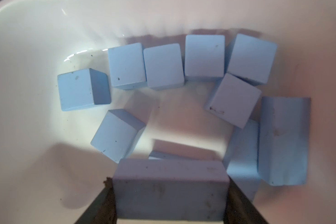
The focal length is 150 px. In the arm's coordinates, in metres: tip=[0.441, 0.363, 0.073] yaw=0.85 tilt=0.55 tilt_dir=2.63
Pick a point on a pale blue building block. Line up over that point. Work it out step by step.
Pale blue building block: at (170, 202)
Going straight down, the gripper lands at: (168, 186)
Error right in the image ≈ 0.004 m
Error up in the image ≈ 0.000 m
Image right, in the arm's axes = (cos(yaw), sin(yaw)) = (cos(0.85), sin(0.85)) = (0.660, 0.751)
Image up, in the arm's axes = (-sin(yaw), cos(yaw)) = (-0.751, 0.660)
Move = error right × image right + error up × image up = 0.004 × (0.660, 0.751) + 0.000 × (-0.751, 0.660) = (0.003, 0.003) m
Goal = tip + move = (0.441, 0.363) + (0.003, 0.003) = (0.444, 0.366) m
Length of the move = √(0.003² + 0.003²) = 0.004 m
Lined up to begin with (within 0.02 m)? 0.004 < 0.02, so yes
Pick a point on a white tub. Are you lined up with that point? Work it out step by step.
White tub: at (22, 36)
Going straight down, the gripper lands at: (168, 186)
Error right in the image ≈ -0.113 m
Error up in the image ≈ 0.095 m
Image right, in the arm's axes = (cos(yaw), sin(yaw)) = (cos(0.85), sin(0.85)) = (0.660, 0.751)
Image up, in the arm's axes = (-sin(yaw), cos(yaw)) = (-0.751, 0.660)
Move = error right × image right + error up × image up = -0.113 × (0.660, 0.751) + 0.095 × (-0.751, 0.660) = (-0.146, -0.022) m
Goal = tip + move = (0.441, 0.363) + (-0.146, -0.022) = (0.295, 0.341) m
Length of the move = √((-0.146)² + (-0.022)²) = 0.148 m
Lined up (within 0.02 m)? 0.148 ≥ 0.02, so no
